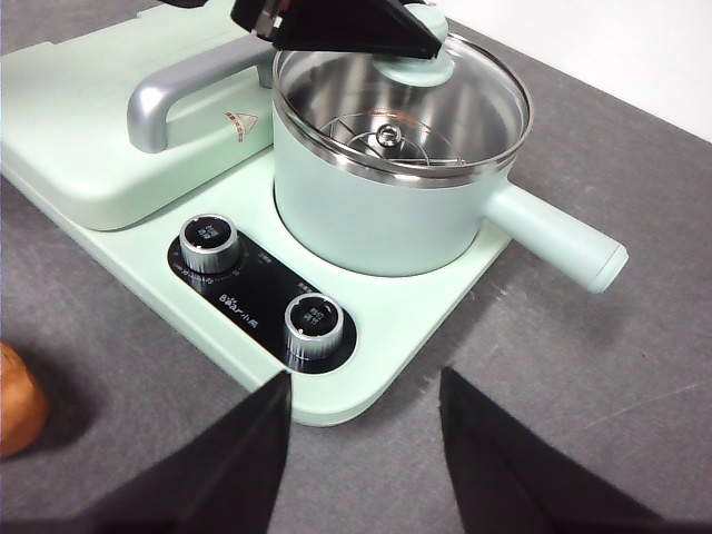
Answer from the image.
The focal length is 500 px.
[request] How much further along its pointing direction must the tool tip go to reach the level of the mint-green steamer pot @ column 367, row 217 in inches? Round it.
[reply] Projected onto the approach axis, the distance from the fingertips to the mint-green steamer pot @ column 367, row 217 comes to 7 in.
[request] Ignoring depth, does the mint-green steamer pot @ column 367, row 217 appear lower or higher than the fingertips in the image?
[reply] The mint-green steamer pot @ column 367, row 217 is higher in the image.
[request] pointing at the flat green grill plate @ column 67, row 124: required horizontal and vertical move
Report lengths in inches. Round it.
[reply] Centering the claw on the flat green grill plate @ column 67, row 124 means moving it 8 in left and 2 in up.
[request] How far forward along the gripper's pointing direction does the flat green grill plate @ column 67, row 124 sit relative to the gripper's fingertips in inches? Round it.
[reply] The forward distance from the fingertips along the gripper's pointing direction to the flat green grill plate @ column 67, row 124 is 9 in.
